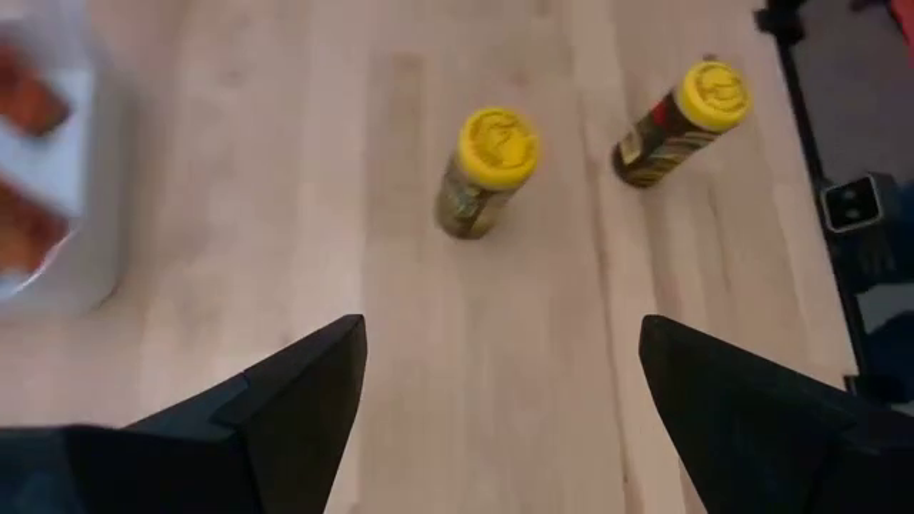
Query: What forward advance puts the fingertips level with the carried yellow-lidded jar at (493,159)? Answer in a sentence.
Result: The axial distance from the jaws to the carried yellow-lidded jar at (493,159) is 17.1 cm.
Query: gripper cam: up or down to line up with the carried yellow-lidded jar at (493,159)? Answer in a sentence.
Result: To line up on the carried yellow-lidded jar at (493,159), the camera view shows the gripper should go up.
